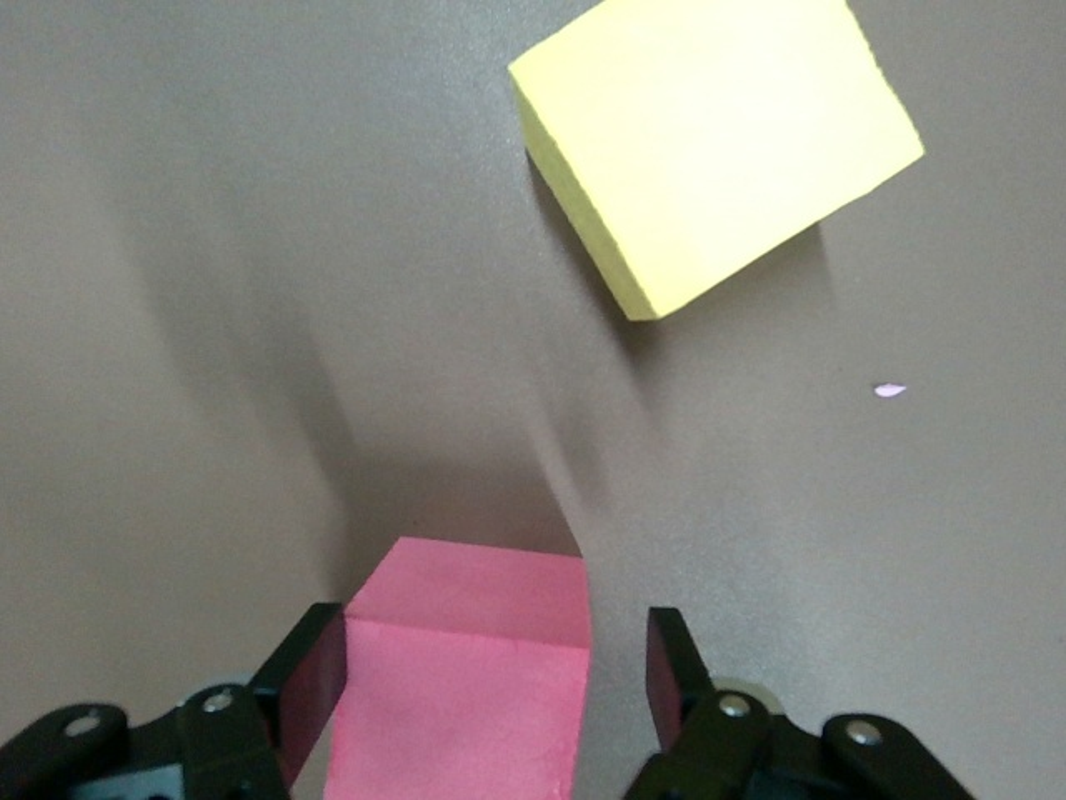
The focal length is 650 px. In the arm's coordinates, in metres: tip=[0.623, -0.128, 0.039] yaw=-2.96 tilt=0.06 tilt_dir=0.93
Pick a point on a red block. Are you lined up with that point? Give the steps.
Red block: pixel (468, 665)
Where the gripper would land: (497, 651)
Offset right in the image: about -0.004 m
Offset up in the image: about 0.006 m (measured parallel to the ground, though from here the point appears below the landing spot)
Image right, in the arm's axes = (cos(yaw), sin(yaw)) = (cos(-2.96), sin(-2.96)) = (-0.984, -0.181)
Image up, in the arm's axes = (-sin(yaw), cos(yaw)) = (0.181, -0.984)
Move = offset right * image right + offset up * image up = -0.004 * (-0.984, -0.181) + 0.006 * (0.181, -0.984) = (0.005, -0.005) m
Goal = tip + move = (0.623, -0.128) + (0.005, -0.005) = (0.628, -0.133) m
Length of the move = sqrt(0.005^2 + (-0.005)^2) = 0.007 m
Lined up (within 0.02 m)? 0.007 < 0.02, so yes
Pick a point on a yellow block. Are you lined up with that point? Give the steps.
Yellow block: pixel (712, 147)
Where the gripper would land: (497, 651)
Offset right in the image: about 0.049 m
Offset up in the image: about 0.117 m
Image right, in the arm's axes = (cos(yaw), sin(yaw)) = (cos(-2.96), sin(-2.96)) = (-0.984, -0.181)
Image up, in the arm's axes = (-sin(yaw), cos(yaw)) = (0.181, -0.984)
Move = offset right * image right + offset up * image up = 0.049 * (-0.984, -0.181) + 0.117 * (0.181, -0.984) = (-0.027, -0.124) m
Goal = tip + move = (0.623, -0.128) + (-0.027, -0.124) = (0.596, -0.252) m
Length of the move = sqrt((-0.027)^2 + (-0.124)^2) = 0.127 m
Lined up (within 0.02 m)? 0.127 >= 0.02, so no
